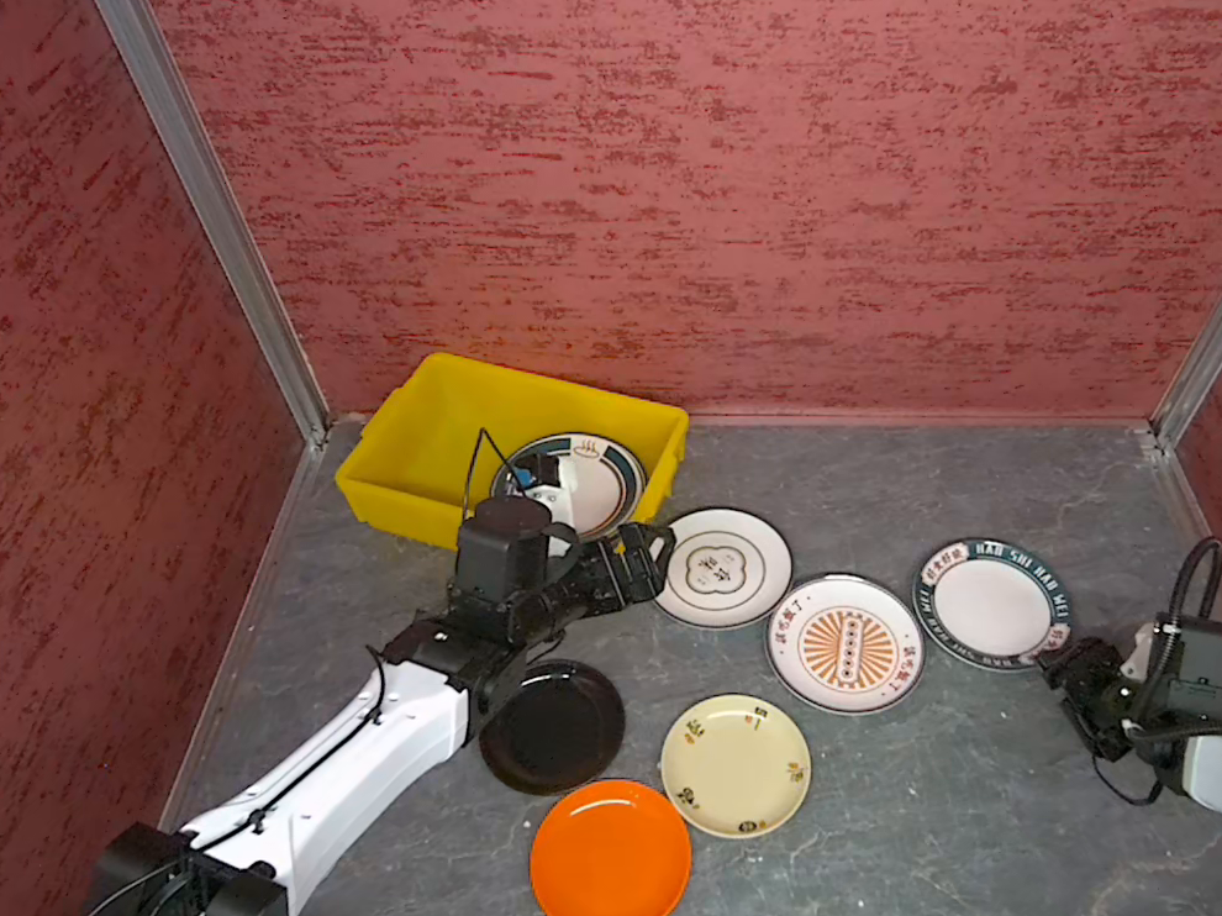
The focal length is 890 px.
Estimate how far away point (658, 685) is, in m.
0.982
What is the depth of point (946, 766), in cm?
93.3
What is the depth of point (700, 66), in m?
0.896
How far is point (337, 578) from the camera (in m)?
1.081
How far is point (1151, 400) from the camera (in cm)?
127.5
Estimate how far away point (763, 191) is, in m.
1.012
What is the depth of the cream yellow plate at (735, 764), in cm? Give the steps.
True size ≈ 14.9 cm
Opposite edges: (735, 691), (735, 838)
Apparent size = 838 − 691 = 147 px
Depth = focal length × true size ÷ apparent size = 890 × 14.9 ÷ 147 = 90.2 cm
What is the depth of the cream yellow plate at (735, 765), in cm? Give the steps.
True size ≈ 15.8 cm
Opposite edges: (658, 765), (812, 765)
Apparent size = 812 − 658 = 154 px
Depth = focal length × true size ÷ apparent size = 890 × 15.8 ÷ 154 = 91.3 cm
